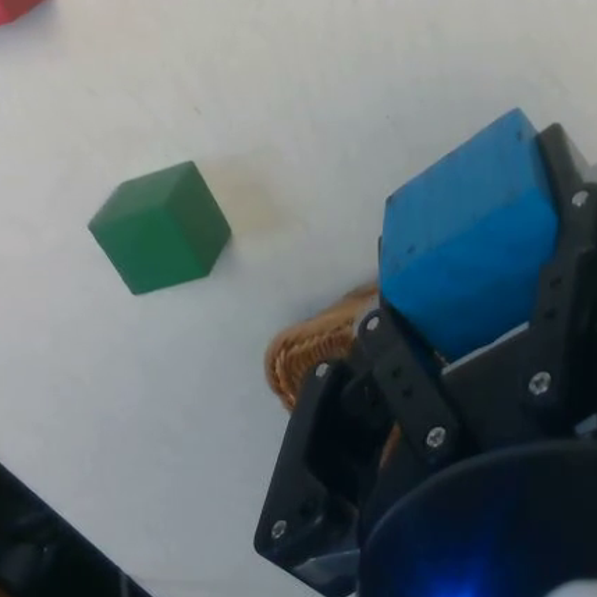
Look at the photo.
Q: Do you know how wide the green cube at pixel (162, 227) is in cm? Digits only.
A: 6.9
